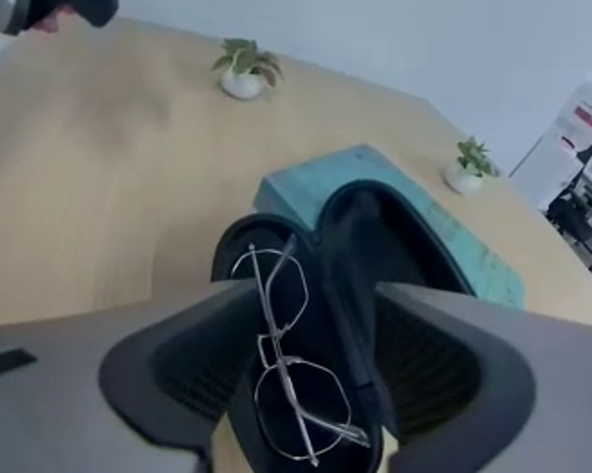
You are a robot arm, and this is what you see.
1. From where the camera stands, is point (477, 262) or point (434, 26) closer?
Point (477, 262).
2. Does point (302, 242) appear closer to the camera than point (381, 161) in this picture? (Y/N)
Y.
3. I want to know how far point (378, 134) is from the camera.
43.3cm.
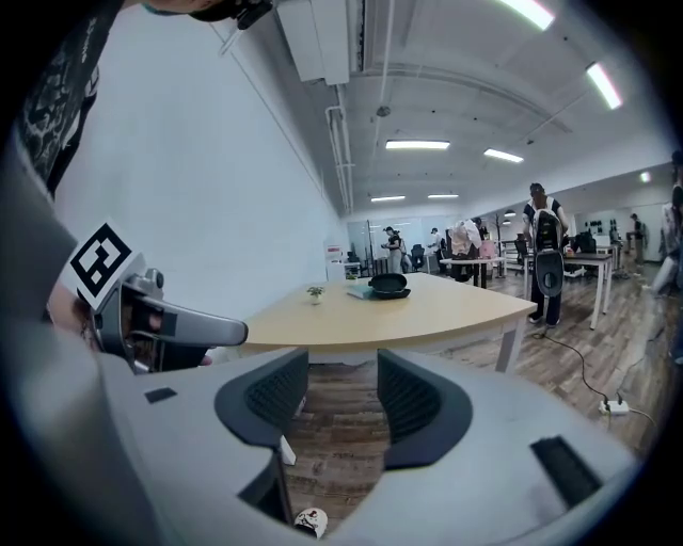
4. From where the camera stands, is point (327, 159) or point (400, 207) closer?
Point (327, 159).
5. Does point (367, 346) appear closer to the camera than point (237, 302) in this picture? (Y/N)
Y.
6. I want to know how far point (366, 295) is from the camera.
69.2cm.
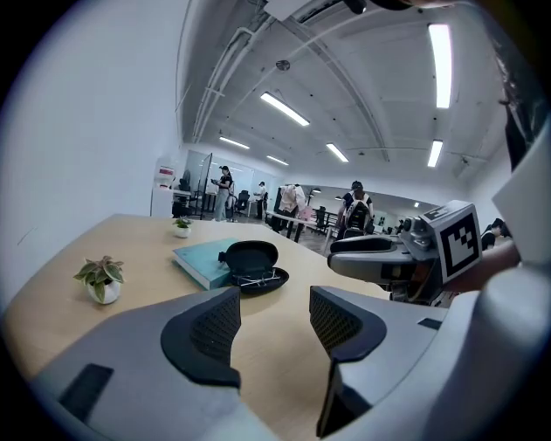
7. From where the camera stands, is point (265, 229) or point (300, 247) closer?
Point (300, 247).
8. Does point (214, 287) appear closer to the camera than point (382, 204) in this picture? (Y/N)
Y.
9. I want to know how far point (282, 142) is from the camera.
510.3cm.
